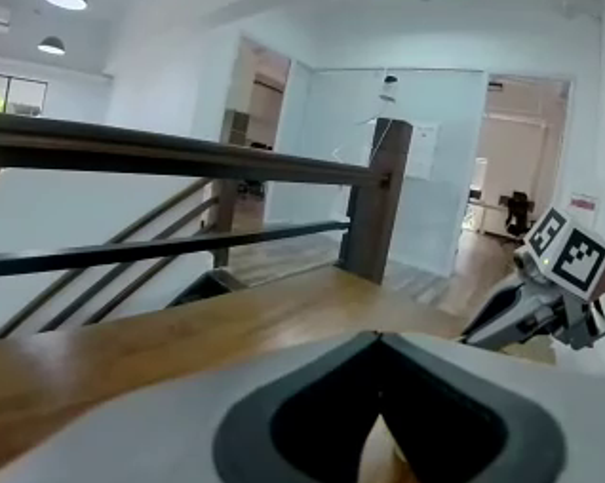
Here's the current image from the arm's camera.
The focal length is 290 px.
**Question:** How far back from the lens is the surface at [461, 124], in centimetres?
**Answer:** 252.3 cm.

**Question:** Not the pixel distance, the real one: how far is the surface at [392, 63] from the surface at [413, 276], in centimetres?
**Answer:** 247.5 cm.

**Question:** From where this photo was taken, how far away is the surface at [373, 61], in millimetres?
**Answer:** 2923 mm.

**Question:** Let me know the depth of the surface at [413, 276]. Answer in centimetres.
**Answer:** 291.0 cm.

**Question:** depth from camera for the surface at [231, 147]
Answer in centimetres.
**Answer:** 68.3 cm.

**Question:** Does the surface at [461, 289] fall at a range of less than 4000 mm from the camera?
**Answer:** Yes.

